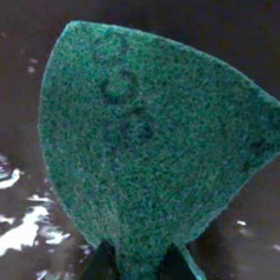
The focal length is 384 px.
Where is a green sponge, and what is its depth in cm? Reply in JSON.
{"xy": [152, 139], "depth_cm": 8.6}
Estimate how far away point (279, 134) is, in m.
0.091
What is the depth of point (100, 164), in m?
0.088
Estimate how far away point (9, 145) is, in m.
0.117
